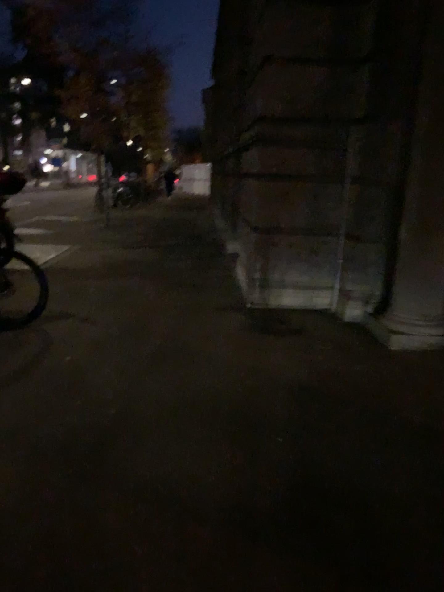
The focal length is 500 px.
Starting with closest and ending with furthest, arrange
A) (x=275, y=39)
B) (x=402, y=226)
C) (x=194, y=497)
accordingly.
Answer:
(x=194, y=497) → (x=402, y=226) → (x=275, y=39)

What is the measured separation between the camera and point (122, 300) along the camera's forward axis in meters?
4.86

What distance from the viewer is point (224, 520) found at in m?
1.93

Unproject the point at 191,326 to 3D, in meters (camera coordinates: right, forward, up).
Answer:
(-0.25, 4.23, -0.31)

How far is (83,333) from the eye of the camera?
3.91m

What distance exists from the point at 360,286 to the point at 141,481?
3.09m

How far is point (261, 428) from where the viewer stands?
103 inches

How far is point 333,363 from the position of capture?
11.7ft

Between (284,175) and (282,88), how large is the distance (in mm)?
794

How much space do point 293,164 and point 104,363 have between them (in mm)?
2647

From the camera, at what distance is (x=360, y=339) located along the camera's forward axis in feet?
13.4

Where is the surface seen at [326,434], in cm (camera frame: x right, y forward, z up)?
(55, 258, -76)

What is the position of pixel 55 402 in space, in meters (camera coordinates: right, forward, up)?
(-0.93, 2.79, -0.64)

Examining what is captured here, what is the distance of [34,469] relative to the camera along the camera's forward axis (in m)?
2.18

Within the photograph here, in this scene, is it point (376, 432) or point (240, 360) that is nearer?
point (376, 432)

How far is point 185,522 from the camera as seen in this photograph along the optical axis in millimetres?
1902

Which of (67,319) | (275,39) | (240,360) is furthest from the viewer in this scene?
(275,39)

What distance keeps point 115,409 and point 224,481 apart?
0.85 meters

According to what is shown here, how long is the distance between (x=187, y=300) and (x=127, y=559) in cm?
337

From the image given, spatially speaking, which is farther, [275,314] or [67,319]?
[275,314]

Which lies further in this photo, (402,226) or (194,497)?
(402,226)

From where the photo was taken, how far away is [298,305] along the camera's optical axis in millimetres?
4941

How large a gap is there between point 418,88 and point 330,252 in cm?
166
